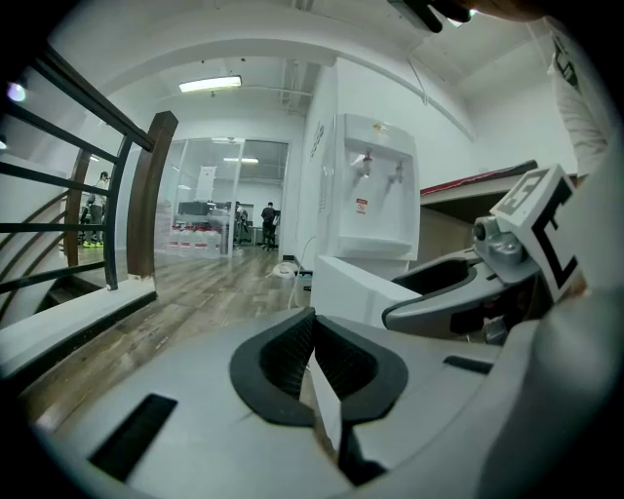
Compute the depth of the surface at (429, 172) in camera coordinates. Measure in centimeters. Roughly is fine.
approximately 98 centimeters
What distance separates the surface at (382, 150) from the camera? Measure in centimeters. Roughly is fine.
approximately 39 centimeters
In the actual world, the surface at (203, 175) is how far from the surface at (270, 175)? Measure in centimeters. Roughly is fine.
approximately 216 centimeters
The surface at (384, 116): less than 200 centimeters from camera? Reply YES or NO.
YES
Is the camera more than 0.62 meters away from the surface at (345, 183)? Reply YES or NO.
NO
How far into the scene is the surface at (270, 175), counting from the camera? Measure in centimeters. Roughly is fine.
approximately 418 centimeters
